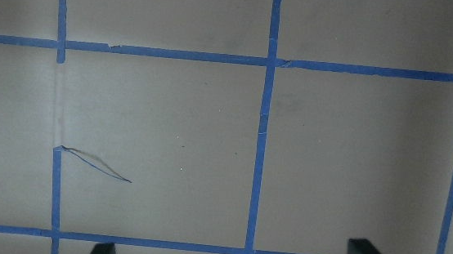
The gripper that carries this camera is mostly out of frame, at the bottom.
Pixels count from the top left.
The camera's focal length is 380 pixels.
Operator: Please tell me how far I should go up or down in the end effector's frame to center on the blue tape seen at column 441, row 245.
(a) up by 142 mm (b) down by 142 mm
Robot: (b) down by 142 mm
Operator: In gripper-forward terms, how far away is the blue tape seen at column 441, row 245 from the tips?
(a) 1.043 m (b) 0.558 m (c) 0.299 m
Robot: (c) 0.299 m
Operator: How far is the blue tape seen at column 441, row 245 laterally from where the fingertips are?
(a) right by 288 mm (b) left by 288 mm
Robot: (a) right by 288 mm
